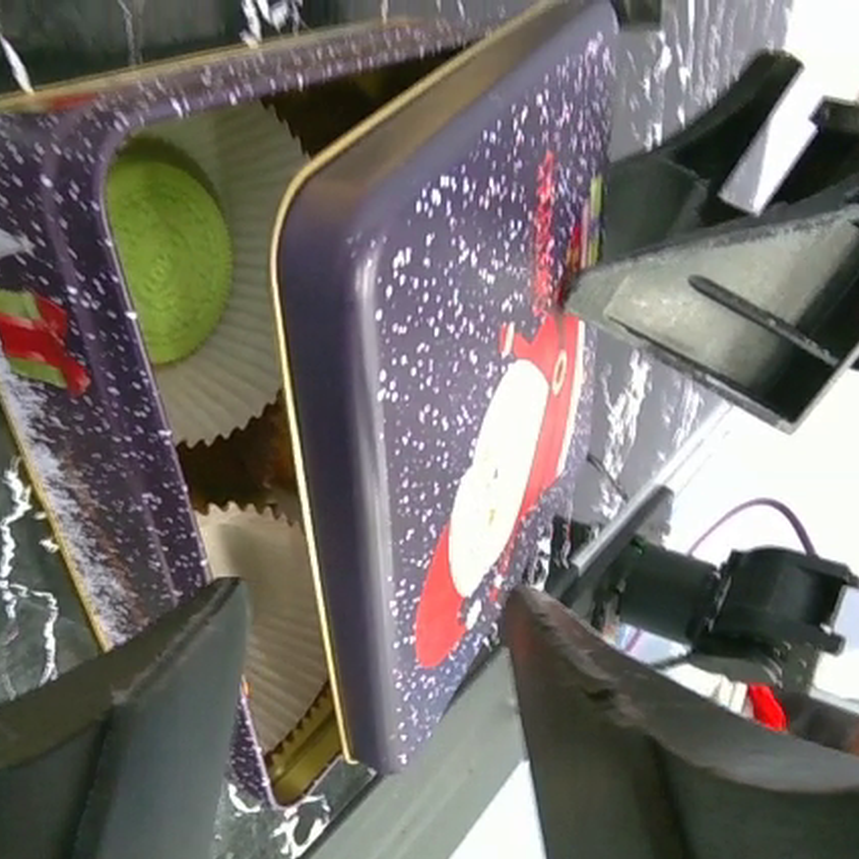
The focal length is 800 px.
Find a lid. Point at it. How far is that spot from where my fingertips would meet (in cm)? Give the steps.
Where the fingertips would meet: at (376, 597), depth ≈ 14.9 cm
Lid: at (431, 234), depth ≈ 14.2 cm
Ahead = object depth - fingertip depth = 14.2 - 14.9 = -0.7 cm
Right of the fingertips ≈ 1.0 cm
Down from the fingertips ≈ -6.6 cm
Total distance = √(ahead² + right² + down²) = √((-0.7)² + 1.0² + (-6.6)²) = 6.7 cm
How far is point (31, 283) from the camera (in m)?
0.128
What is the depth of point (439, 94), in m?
0.157
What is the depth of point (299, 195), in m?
0.130
